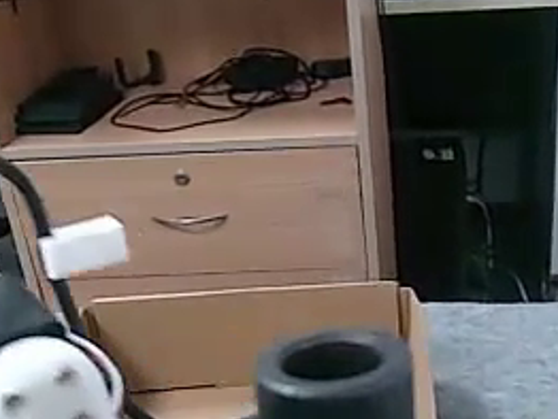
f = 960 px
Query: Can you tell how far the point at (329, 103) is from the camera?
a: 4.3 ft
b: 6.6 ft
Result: a
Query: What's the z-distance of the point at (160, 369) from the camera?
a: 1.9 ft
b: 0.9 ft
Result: a
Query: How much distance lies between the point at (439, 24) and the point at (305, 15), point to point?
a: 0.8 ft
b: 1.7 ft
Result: a
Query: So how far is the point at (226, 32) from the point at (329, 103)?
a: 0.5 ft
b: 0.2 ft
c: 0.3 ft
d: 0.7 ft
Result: d
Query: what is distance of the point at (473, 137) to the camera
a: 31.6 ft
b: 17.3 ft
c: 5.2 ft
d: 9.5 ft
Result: c
